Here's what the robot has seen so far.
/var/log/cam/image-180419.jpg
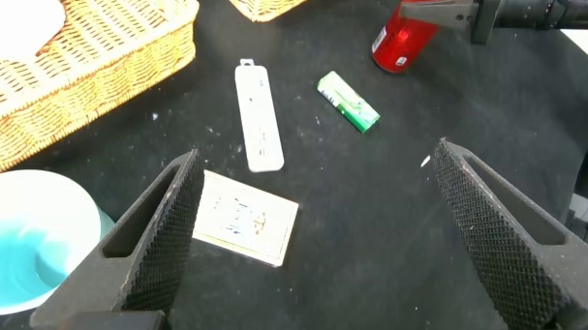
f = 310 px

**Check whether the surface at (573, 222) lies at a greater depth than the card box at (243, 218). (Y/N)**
Y

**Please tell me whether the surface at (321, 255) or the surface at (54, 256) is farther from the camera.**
surface at (321, 255)

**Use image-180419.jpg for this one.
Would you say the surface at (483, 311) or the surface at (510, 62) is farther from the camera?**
surface at (510, 62)

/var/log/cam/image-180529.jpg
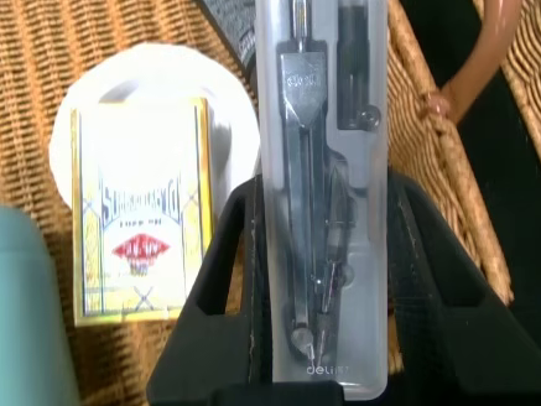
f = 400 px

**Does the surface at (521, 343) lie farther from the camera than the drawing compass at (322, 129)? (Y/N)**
N

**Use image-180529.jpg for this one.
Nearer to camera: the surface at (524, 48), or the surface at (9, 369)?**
surface at (9, 369)

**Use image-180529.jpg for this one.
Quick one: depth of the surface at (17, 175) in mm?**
238

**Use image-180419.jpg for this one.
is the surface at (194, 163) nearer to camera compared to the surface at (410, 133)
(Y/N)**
Y

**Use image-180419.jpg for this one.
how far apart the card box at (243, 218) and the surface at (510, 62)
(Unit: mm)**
523

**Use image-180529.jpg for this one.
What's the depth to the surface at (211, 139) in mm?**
201

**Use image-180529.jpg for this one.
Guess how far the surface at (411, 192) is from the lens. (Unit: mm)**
105

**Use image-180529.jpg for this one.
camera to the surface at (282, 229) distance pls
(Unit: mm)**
109

